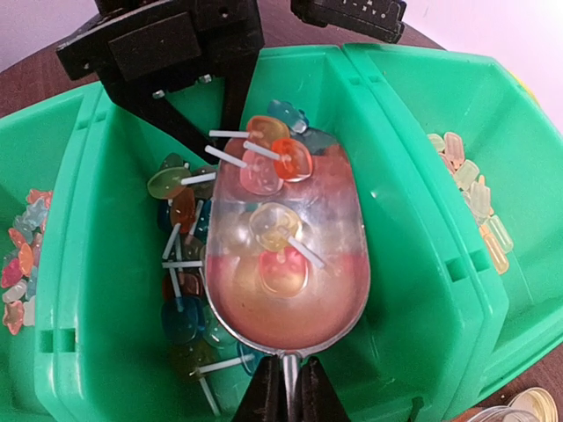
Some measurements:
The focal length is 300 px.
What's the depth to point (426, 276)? About 8.7 centimeters.
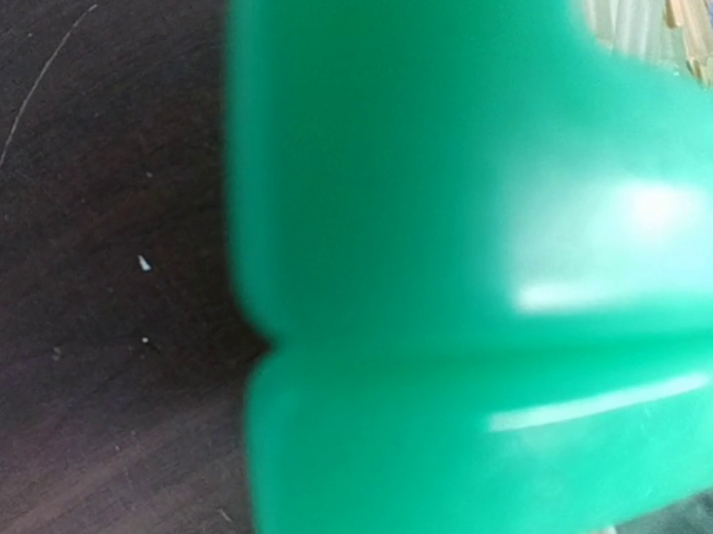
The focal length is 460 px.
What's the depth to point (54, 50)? About 10.3 centimeters.
